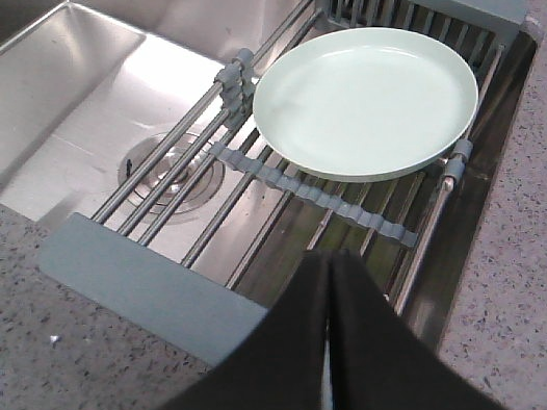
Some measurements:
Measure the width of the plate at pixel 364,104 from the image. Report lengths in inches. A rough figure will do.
7 inches
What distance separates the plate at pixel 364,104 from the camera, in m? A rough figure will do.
0.43 metres
